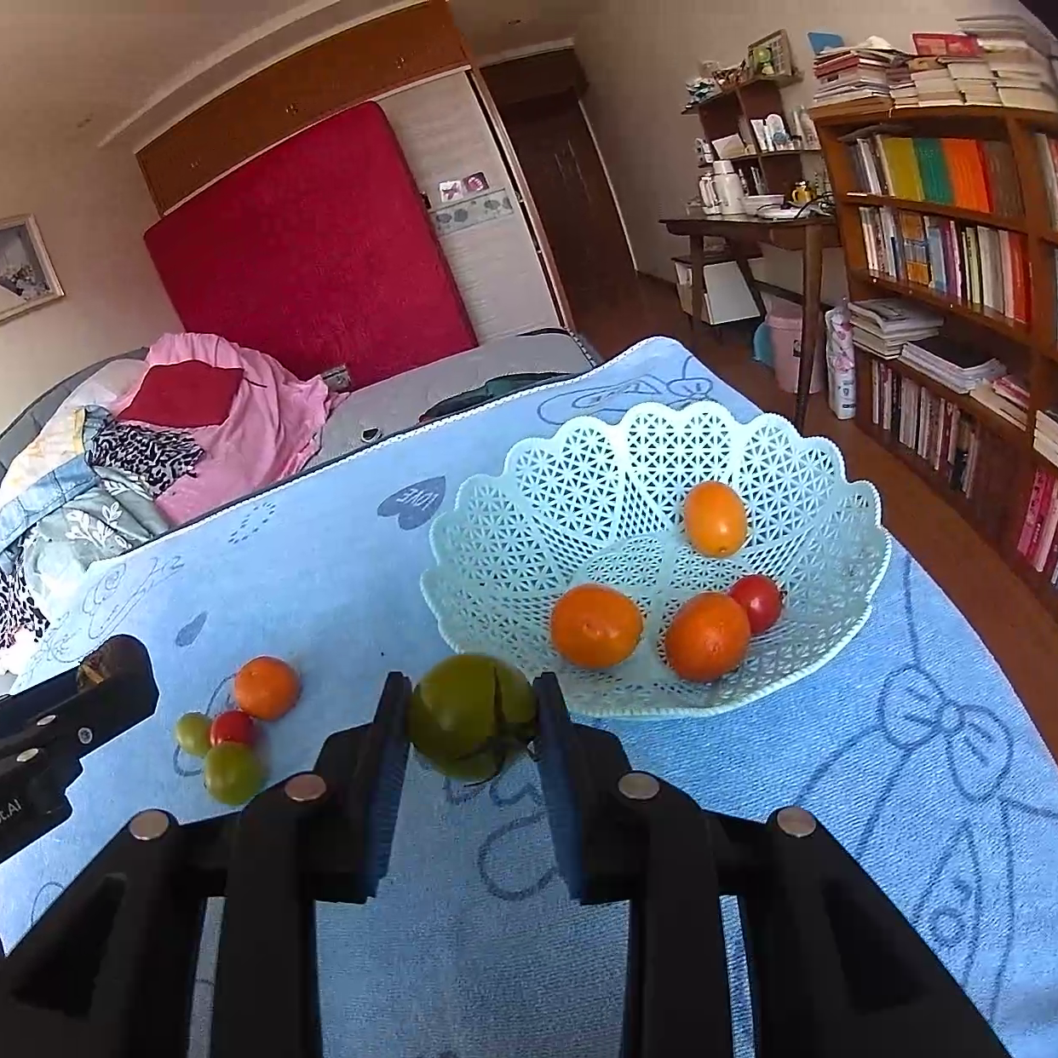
(1) If you stood opposite the camera facing the lens, which side is the yellow-green tomato at pixel (233, 771) on, right or left?
(a) right (b) left
Solution: (a)
(2) Suppose the dark green tomato at pixel (470, 716) is rotated so it points at the yellow-green tomato at pixel (233, 771). Does it then point right or left in the camera's view?
(a) left (b) right
Solution: (a)
